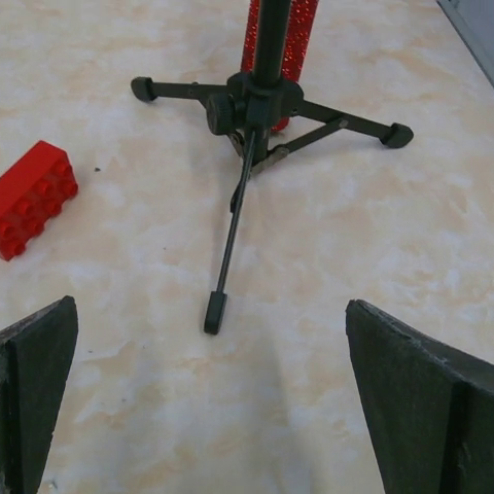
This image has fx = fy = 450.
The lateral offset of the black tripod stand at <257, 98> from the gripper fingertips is 2.2 centimeters right.
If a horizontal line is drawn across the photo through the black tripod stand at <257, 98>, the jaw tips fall below it.
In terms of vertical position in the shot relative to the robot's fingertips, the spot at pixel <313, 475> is further down.
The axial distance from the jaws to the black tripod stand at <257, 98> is 12.5 centimeters.
